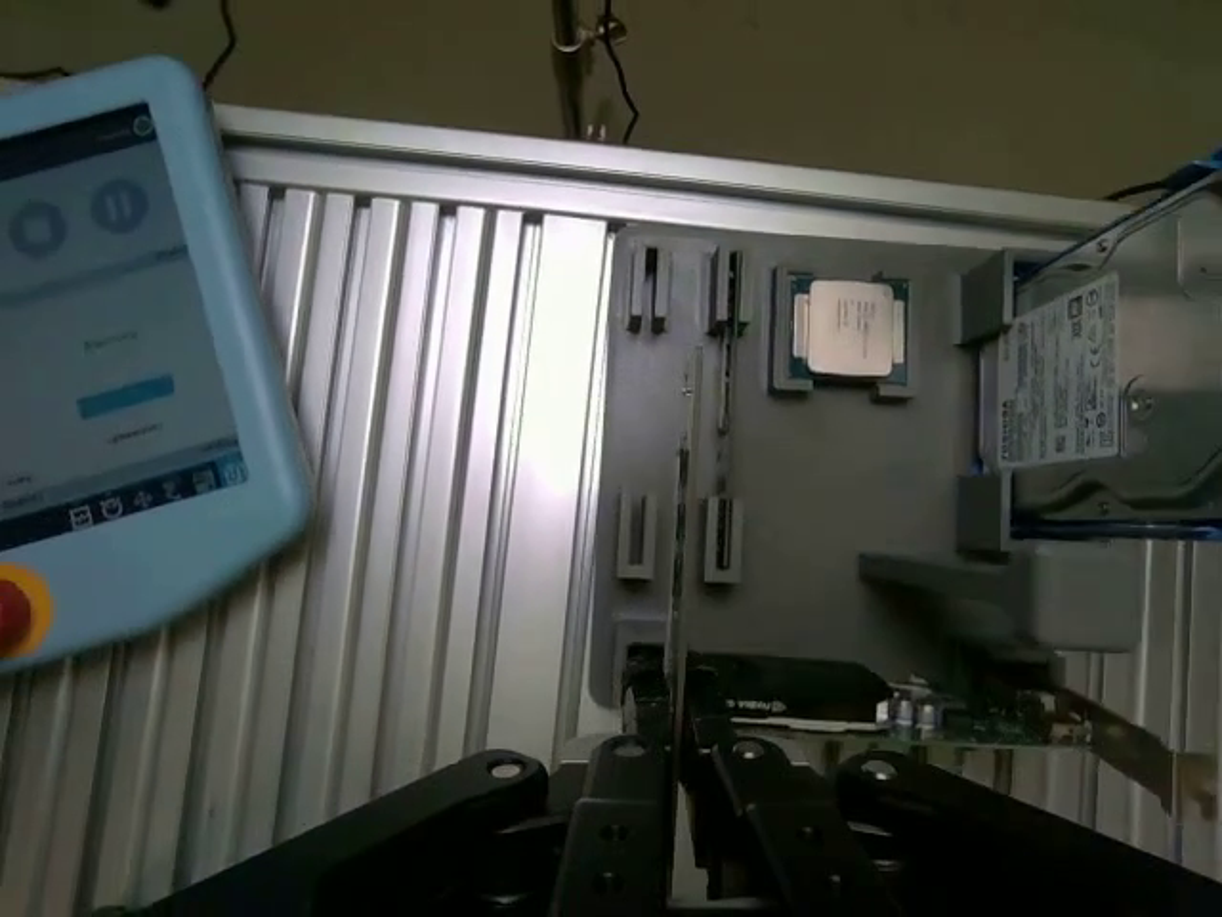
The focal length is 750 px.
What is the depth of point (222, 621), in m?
0.327
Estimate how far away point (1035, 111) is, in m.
1.283
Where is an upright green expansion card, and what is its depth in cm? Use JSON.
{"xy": [860, 700], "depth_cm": 25.8}
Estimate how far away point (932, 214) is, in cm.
35.6
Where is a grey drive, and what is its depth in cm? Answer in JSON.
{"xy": [1070, 373], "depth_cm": 26.6}
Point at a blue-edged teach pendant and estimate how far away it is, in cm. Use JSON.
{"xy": [115, 363], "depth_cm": 30.0}
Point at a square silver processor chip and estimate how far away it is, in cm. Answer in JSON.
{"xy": [852, 329], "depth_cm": 32.6}
